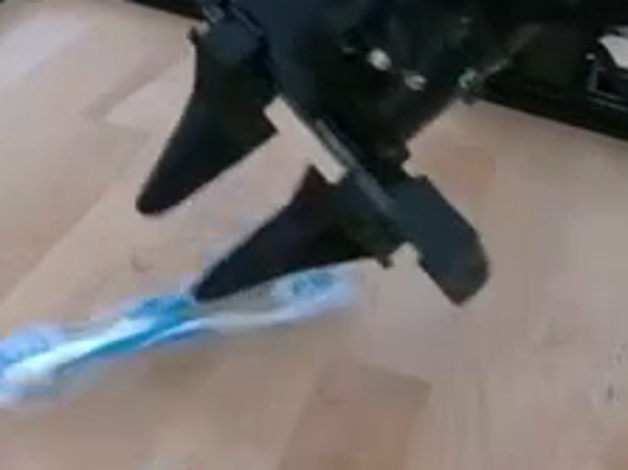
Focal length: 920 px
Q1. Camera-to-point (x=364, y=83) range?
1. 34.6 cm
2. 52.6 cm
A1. 1

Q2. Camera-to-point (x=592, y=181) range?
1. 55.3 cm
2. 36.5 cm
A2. 1

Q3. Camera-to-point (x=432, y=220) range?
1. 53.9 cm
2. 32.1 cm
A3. 2

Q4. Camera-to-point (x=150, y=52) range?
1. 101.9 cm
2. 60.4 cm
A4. 2

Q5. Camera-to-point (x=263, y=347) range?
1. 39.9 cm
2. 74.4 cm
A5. 1

